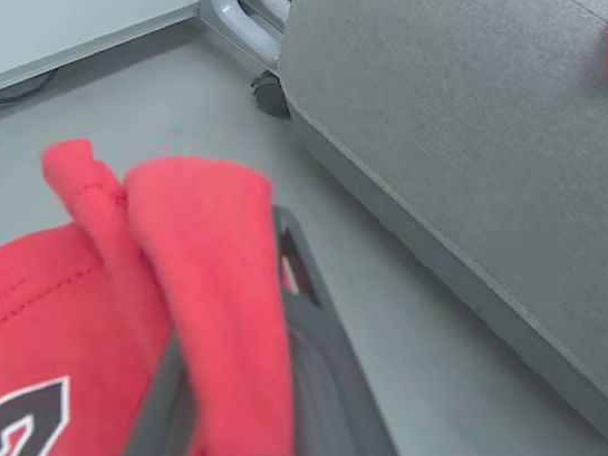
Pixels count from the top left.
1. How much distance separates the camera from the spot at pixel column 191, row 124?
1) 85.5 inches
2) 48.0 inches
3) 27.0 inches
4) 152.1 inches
3
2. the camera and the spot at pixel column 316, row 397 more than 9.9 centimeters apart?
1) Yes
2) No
2
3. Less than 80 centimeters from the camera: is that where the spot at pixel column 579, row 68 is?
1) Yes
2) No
1
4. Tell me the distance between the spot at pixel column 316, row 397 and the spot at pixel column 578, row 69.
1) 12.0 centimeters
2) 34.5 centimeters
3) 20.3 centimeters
2
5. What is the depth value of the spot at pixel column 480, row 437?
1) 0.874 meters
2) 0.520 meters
2
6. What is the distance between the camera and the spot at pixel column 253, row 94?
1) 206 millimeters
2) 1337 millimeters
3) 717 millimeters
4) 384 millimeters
3
